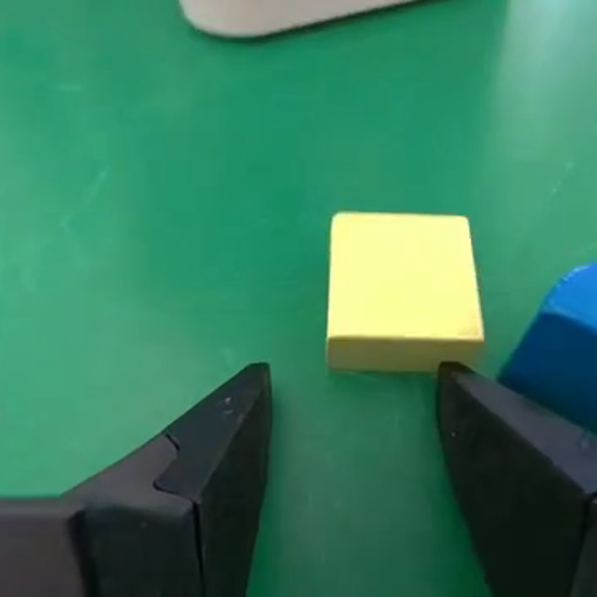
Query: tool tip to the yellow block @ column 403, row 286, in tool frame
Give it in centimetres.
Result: 0.9 cm right, 2.4 cm up and 0.1 cm back to get there.
